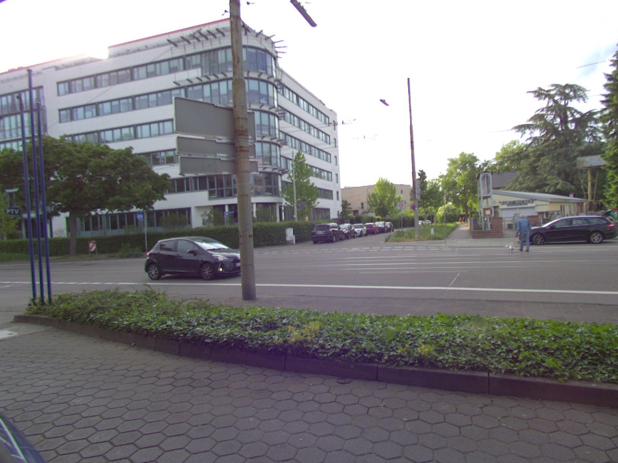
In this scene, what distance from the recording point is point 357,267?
15674 millimetres

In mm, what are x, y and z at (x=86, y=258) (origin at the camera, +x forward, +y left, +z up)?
(32773, 17257, -1998)

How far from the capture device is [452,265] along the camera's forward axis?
14.4m

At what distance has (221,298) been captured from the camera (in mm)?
10300

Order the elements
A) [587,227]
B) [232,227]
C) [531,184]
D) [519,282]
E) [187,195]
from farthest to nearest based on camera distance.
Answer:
[531,184], [187,195], [232,227], [587,227], [519,282]

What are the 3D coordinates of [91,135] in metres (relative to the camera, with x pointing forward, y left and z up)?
(48.02, 24.84, 10.78)

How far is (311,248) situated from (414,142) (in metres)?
10.7

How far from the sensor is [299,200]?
42.0 metres

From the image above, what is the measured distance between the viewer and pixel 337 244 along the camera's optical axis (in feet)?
110

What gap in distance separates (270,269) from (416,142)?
1770 cm

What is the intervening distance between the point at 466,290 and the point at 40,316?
8881 millimetres

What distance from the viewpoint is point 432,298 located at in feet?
29.8

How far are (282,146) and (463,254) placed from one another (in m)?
36.6

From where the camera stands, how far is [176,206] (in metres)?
44.0

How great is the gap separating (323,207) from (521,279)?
55.4 meters

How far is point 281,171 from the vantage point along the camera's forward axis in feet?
142

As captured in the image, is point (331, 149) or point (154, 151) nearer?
point (154, 151)

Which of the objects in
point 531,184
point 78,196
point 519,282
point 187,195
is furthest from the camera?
point 531,184

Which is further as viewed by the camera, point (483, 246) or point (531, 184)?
point (531, 184)

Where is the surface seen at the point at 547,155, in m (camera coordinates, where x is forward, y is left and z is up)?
(70.26, -42.32, 13.12)

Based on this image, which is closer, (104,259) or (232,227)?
(104,259)

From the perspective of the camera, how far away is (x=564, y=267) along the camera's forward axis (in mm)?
12092

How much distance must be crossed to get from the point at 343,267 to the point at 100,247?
29.1 metres
